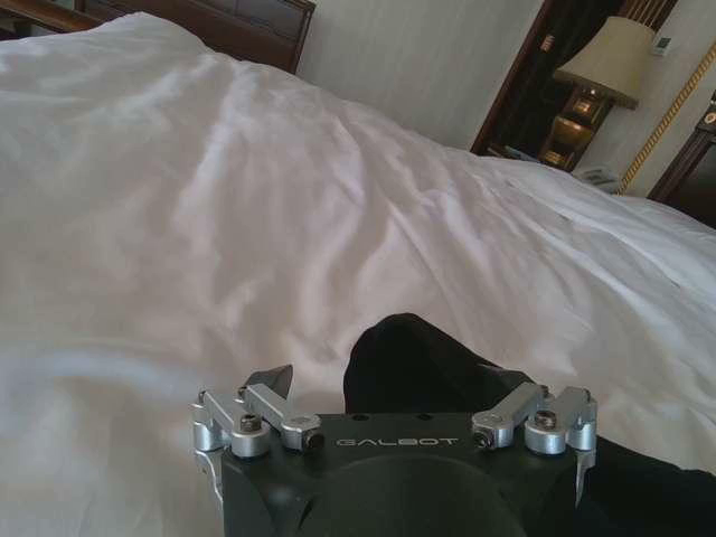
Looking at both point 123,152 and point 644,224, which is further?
point 644,224

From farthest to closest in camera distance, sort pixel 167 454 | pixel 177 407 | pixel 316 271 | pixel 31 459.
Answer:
pixel 316 271, pixel 177 407, pixel 167 454, pixel 31 459

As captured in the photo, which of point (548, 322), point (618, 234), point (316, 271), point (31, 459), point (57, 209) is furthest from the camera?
point (618, 234)

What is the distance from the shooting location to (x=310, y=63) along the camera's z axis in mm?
2988

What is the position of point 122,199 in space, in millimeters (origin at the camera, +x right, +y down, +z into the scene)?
(-168, -53, 310)

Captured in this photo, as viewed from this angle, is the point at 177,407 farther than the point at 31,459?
Yes

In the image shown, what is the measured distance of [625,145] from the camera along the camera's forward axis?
2195mm

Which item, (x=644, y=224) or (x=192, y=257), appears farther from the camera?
(x=644, y=224)

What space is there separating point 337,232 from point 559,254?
42.6 cm

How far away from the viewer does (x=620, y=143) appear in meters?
2.235

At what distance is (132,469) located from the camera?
15.3 centimetres

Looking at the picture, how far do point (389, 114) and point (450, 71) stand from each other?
534 mm

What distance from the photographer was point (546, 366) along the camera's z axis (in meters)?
0.333

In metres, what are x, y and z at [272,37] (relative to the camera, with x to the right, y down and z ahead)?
(-0.491, -1.321, 2.444)

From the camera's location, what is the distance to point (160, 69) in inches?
27.06

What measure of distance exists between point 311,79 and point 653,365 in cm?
302.4

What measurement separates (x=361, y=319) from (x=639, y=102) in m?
2.459

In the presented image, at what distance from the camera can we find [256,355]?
239 mm

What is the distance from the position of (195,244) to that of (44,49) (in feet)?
1.265

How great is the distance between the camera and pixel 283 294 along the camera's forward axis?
30.1 cm

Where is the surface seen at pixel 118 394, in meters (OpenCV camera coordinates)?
(-0.097, 0.048, 0.176)

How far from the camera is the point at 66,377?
0.561 ft

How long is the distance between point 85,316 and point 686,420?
42.0 centimetres
